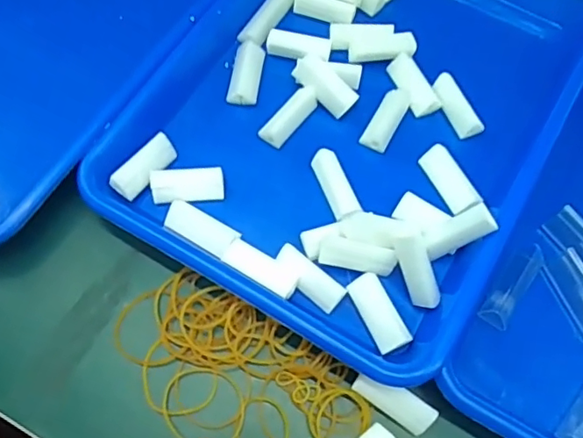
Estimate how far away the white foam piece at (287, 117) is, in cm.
37.5
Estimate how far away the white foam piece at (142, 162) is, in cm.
35.1
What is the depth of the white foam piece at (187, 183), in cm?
35.1
